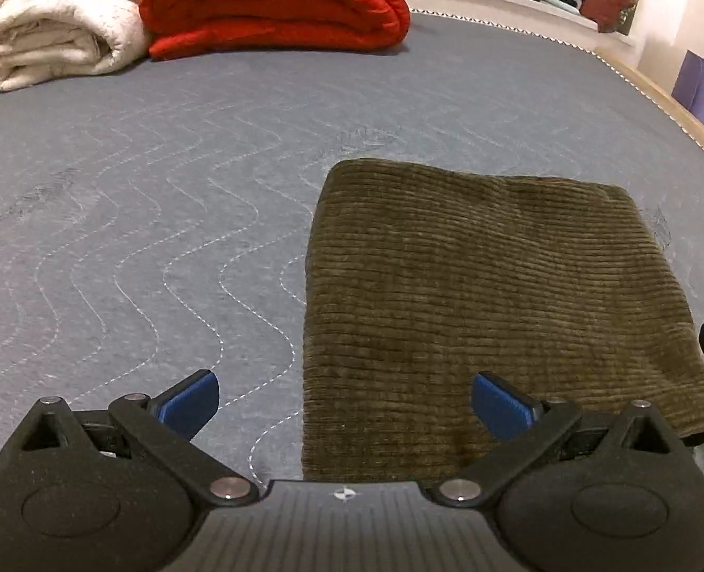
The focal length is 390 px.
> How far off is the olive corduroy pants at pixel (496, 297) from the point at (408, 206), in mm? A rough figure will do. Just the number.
99
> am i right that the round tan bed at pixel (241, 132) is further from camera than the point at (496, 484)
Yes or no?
no round tan bed in view
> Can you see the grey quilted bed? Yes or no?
yes
